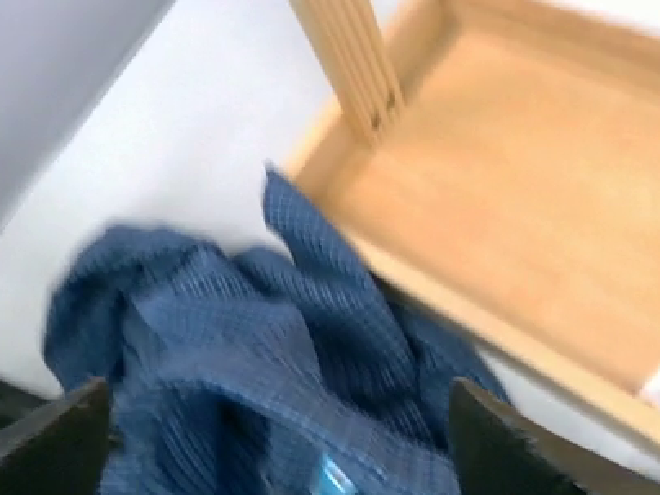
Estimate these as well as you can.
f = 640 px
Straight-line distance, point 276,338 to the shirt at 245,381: 6.4 cm.
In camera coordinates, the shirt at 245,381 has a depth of 29.1 cm.
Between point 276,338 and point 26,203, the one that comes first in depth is point 276,338.
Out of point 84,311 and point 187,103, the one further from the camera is point 187,103.
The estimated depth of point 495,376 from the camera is 44.1 cm.
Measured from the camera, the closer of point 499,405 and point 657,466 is point 499,405.
